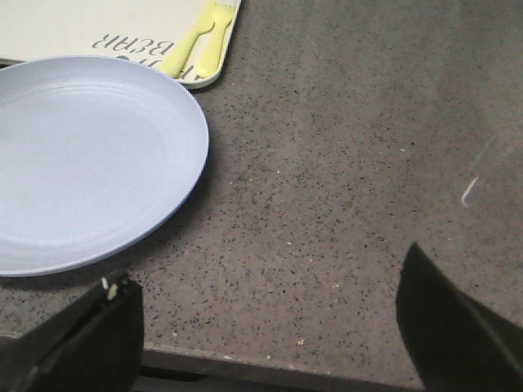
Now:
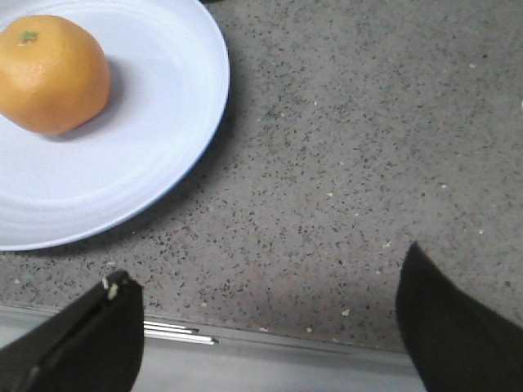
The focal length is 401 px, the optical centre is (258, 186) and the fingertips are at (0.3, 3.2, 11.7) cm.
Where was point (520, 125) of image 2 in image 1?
[442, 195]
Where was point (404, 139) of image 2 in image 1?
[349, 202]
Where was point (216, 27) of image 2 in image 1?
[198, 107]
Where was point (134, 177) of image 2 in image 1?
[120, 223]
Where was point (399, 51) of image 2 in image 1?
[345, 137]
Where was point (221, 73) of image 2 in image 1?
[201, 142]
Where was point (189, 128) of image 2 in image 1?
[171, 185]
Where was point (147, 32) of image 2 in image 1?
[140, 111]
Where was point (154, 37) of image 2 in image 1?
[145, 116]
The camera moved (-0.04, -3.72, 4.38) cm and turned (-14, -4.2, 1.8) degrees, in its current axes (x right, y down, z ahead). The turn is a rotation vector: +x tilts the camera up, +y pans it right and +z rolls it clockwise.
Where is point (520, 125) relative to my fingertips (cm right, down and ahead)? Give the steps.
Same point in image 1: (442, 195)
Lens distortion: small
With the camera's turn undone = (442, 195) rotated by (14, 4.2, -1.8) degrees = (483, 87)
Disparity in y = 87 − 125 = -38 px
Pixels from centre = 87 − 186 = -99 px
Depth = (focal length × move down − pixels from centre × move ahead) ÷ disparity = (401 × (-3.72) − (-99) × 4.38) ÷ (-38) = (-1491.72 − (-433.62)) ÷ (-38) = -1058.1 ÷ (-38) = 27.8 cm
Right of the camera ≈ 17.9 cm
Down from the camera ≈ -4.2 cm
Offset = (right, down, depth) − fingertips = (17.9, -4.2, 27.8) − (0.3, 3.2, 11.7) = (17.6, -7.4, 16.1) cm
Between the fingers? no
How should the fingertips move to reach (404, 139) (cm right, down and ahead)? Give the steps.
Same point in image 1: (349, 202)
Lens distortion: small
With the camera's turn undone = (349, 202) rotated by (14, 4.2, -1.8) degrees = (382, 99)
Disparity in y = 99 − 139 = -40 px
Pixels from centre = 99 − 186 = -87 px
Depth = (focal length × move down − pixels from centre × move ahead) ÷ disparity = (401 × (-3.72) − (-87) × 4.38) ÷ (-40) = (-1491.72 − (-381.06)) ÷ (-40) = -1110.66 ÷ (-40) = 27.8 cm
Right of the camera = (x − centre x) × depth ÷ focal length = (404 − 258) × 27.8 ÷ 401 = 10.1 cm
Down from the camera = (y − centre y) × depth ÷ focal length = (139 − 186) × 27.8 ÷ 401 = -3.3 cm
Offset = (right, down, depth) − fingertips = (10.1, -3.3, 27.8) − (0.3, 3.2, 11.7) = (9.8, -6.5, 16.1) cm
Between the fingers? no
